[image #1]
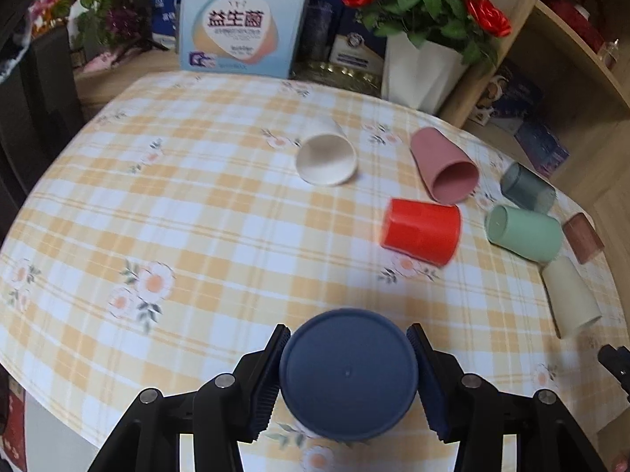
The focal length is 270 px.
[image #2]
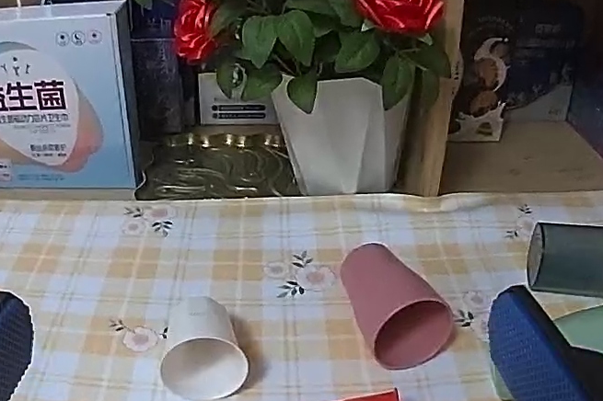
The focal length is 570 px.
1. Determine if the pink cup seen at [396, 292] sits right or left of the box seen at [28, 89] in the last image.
right
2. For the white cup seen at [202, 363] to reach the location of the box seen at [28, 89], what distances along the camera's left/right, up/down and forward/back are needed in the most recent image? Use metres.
0.239 to the left / 0.227 up / 0.254 forward
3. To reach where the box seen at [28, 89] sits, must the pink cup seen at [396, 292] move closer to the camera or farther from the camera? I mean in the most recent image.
farther
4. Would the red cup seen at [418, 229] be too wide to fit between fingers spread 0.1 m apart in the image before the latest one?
no
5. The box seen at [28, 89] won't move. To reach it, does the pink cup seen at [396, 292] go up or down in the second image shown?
up
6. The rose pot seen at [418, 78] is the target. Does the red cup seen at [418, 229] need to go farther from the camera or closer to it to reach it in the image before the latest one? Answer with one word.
farther
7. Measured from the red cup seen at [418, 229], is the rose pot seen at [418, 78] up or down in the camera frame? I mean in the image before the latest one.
up
